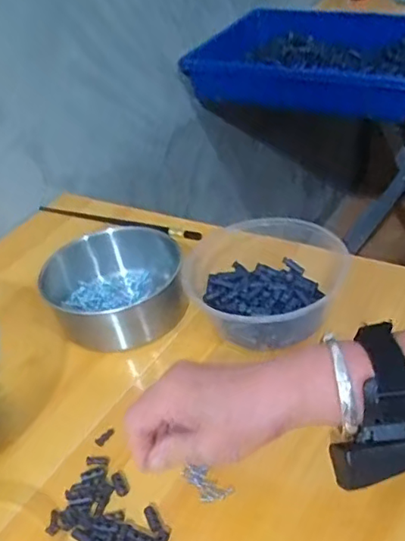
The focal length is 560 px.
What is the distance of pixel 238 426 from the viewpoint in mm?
303

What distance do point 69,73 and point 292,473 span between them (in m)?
0.548

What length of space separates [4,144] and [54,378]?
29.7cm

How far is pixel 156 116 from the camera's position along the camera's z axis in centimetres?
87.0

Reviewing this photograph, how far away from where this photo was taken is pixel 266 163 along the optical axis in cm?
111.9

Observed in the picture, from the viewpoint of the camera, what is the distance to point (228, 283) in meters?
0.522

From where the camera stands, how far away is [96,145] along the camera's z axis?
2.587ft

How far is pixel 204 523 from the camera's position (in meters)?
0.353

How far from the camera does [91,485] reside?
391 millimetres

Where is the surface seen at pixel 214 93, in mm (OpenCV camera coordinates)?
(22, -229, 889)

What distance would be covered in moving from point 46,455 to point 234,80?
1.926 ft

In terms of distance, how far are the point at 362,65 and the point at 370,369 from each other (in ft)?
2.128

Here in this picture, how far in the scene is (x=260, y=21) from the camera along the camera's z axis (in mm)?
897

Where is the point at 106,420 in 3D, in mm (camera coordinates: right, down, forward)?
(-77, 123, 439)

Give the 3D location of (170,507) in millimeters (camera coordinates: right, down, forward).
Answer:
(-23, 166, 366)

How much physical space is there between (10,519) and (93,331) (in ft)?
0.628

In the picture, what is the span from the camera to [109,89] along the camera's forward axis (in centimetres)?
79.1
